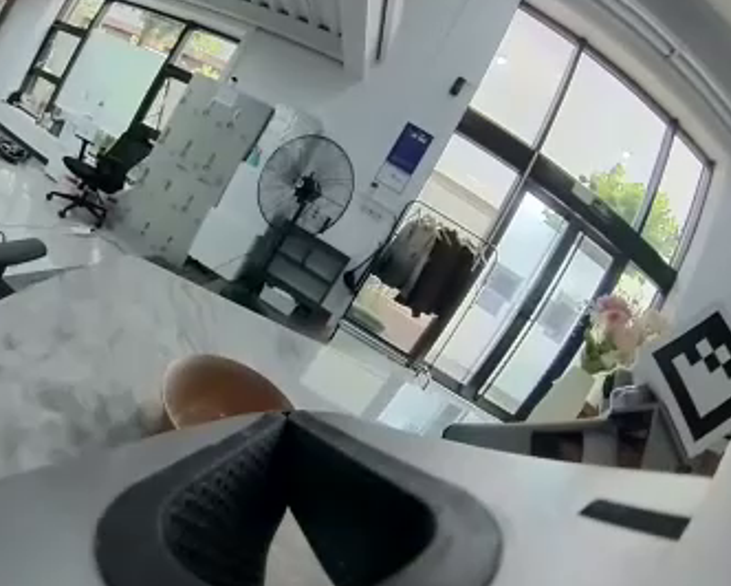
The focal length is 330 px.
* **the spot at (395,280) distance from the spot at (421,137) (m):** 1.43
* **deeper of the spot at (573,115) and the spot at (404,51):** spot at (573,115)
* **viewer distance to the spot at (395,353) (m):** 3.70
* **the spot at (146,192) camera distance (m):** 2.61
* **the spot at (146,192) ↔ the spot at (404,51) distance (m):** 2.98
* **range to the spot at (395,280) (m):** 3.19
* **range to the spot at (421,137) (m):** 3.11
